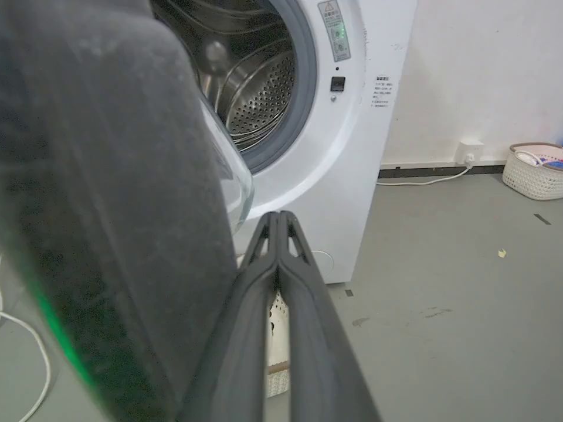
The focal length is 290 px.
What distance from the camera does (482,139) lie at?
1140 mm

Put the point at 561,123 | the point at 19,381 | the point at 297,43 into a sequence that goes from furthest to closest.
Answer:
1. the point at 561,123
2. the point at 19,381
3. the point at 297,43

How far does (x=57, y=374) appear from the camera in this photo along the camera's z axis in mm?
529

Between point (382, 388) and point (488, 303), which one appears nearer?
point (382, 388)

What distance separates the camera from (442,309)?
0.676 m

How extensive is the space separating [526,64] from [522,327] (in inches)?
37.06

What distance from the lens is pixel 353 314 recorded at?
66.2cm

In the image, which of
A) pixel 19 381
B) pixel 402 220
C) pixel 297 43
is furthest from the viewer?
pixel 402 220

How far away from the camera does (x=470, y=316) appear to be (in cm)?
66.2

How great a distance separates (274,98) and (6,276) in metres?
0.822

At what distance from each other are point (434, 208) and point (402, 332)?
55.4cm

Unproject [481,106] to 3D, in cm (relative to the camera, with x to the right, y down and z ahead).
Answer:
(76.5, -39.9, 105.5)

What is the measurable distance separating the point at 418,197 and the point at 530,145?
58.9 cm

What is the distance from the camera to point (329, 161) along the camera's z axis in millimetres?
505

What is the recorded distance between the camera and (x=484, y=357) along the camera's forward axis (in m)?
0.581

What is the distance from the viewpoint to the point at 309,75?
0.429m

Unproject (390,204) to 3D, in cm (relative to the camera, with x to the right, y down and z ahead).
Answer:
(39.5, -2.1, 102.9)

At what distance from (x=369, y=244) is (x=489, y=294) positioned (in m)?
0.324

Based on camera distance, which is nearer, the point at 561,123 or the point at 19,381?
the point at 19,381

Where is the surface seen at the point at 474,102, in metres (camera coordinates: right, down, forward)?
(0.729, -0.411, 1.041)

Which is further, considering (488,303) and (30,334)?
(488,303)

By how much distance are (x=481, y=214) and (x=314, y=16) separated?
0.938m

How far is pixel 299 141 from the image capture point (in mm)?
492
